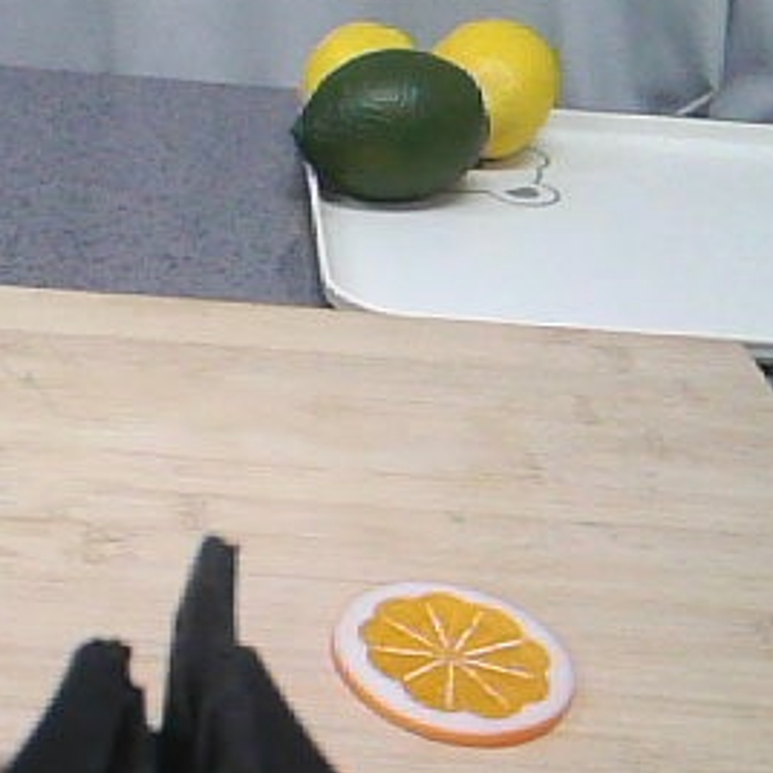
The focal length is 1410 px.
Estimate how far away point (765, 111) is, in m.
0.810
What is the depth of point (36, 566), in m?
0.371
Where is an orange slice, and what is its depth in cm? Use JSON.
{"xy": [445, 659], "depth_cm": 34.3}
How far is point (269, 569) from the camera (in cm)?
37.8
